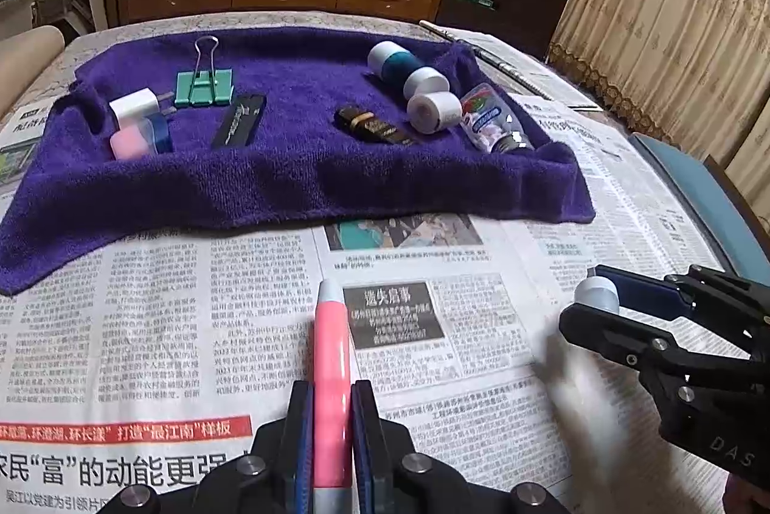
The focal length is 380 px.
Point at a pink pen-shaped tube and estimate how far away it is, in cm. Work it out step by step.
Location: (331, 374)
Edges: (313, 406), (350, 406)
Span in pixels = 350 − 313 = 37 px
Actual span ≈ 1.1 cm
Depth = focal length × actual span ÷ span in pixels = 380 × 1.1 ÷ 37 = 11.3 cm
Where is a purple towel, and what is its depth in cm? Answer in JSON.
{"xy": [300, 179], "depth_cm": 16.5}
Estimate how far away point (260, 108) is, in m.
0.219
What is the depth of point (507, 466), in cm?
13.0
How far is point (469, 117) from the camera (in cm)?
24.5
